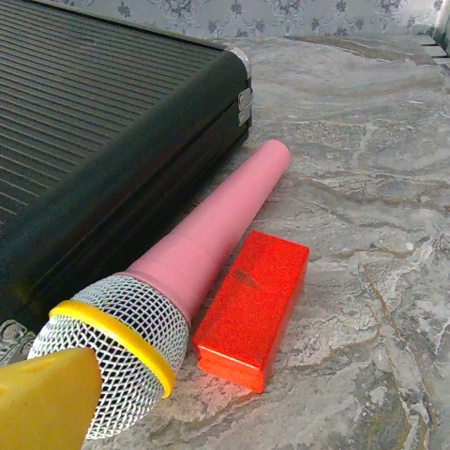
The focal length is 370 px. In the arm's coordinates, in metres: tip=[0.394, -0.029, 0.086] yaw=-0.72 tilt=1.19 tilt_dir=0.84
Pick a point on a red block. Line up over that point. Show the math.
Red block: pixel (235, 341)
Going straight down, the gripper lands at: (275, 432)
Offset right in the picture ≈ -0.015 m
Offset up in the picture ≈ 0.023 m
Picture right, in the arm's axes = (cos(yaw), sin(yaw)) = (cos(-0.72), sin(-0.72)) = (0.752, -0.659)
Picture up, in the arm's axes = (-sin(yaw), cos(yaw)) = (0.659, 0.752)
Move = offset right × picture right + offset up × picture up = -0.015 × (0.752, -0.659) + 0.023 × (0.659, 0.752) = (0.004, 0.027) m
Goal = tip + move = (0.394, -0.029) + (0.004, 0.027) = (0.398, -0.002) m
Length of the move = √(0.004² + 0.027²) = 0.027 m
Lined up to begin with (within 0.02 m)? 0.027 ≥ 0.02, so no
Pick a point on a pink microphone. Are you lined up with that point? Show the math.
Pink microphone: pixel (134, 316)
Going straight down, the gripper lands at: (275, 432)
Offset right in the picture ≈ -0.049 m
Offset up in the picture ≈ 0.024 m
Picture right, in the arm's axes = (cos(yaw), sin(yaw)) = (cos(-0.72), sin(-0.72)) = (0.752, -0.659)
Picture up, in the arm's axes = (-sin(yaw), cos(yaw)) = (0.659, 0.752)
Move = offset right × picture right + offset up × picture up = -0.049 × (0.752, -0.659) + 0.024 × (0.659, 0.752) = (-0.021, 0.050) m
Goal = tip + move = (0.394, -0.029) + (-0.021, 0.050) = (0.373, 0.021) m
Length of the move = √((-0.021)² + 0.050²) = 0.054 m
Lined up (within 0.02 m)? 0.054 ≥ 0.02, so no
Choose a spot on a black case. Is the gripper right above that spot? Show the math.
Black case: pixel (104, 117)
Going straight down, the gripper lands at: (275, 432)
Offset right in the picture ≈ -0.078 m
Offset up in the picture ≈ 0.110 m
Picture right, in the arm's axes = (cos(yaw), sin(yaw)) = (cos(-0.72), sin(-0.72)) = (0.752, -0.659)
Picture up, in the arm's axes = (-sin(yaw), cos(yaw)) = (0.659, 0.752)
Move = offset right × picture right + offset up × picture up = -0.078 × (0.752, -0.659) + 0.110 × (0.659, 0.752) = (0.014, 0.134) m
Goal = tip + move = (0.394, -0.029) + (0.014, 0.134) = (0.408, 0.105) m
Length of the move = √(0.014² + 0.134²) = 0.135 m
Lined up (within 0.02 m)? 0.135 ≥ 0.02, so no
